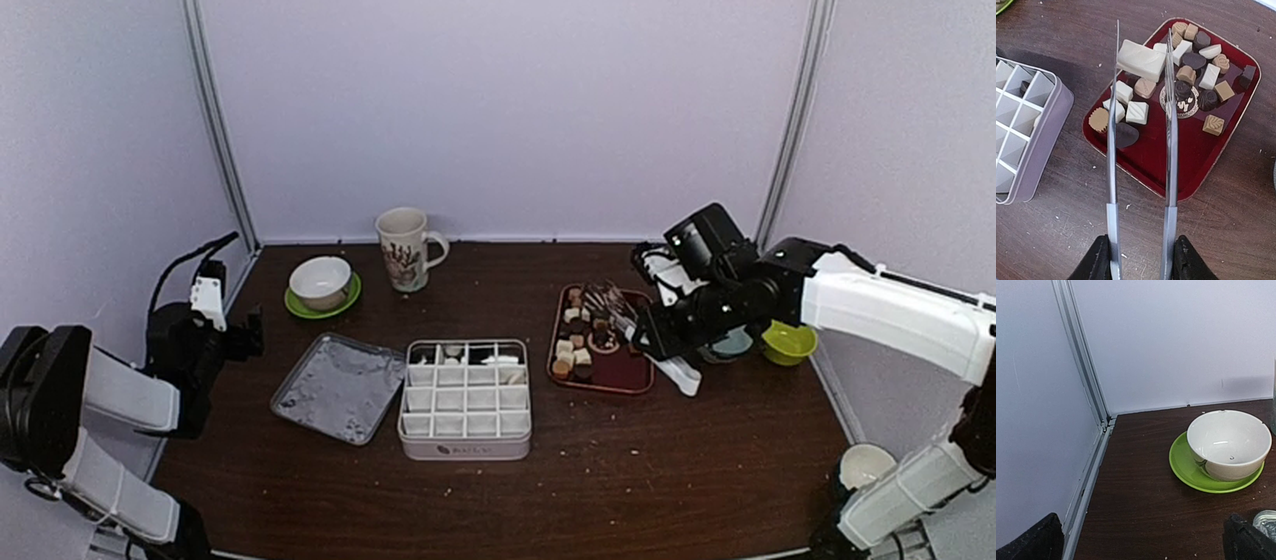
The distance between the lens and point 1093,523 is 24.3 centimeters.
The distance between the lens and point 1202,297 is 34.6 centimeters.
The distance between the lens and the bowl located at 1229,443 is 28.7 centimeters.
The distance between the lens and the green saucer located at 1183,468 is 28.0 centimeters.
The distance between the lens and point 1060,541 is 8.9 centimeters.
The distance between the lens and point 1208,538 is 19.3 centimeters.
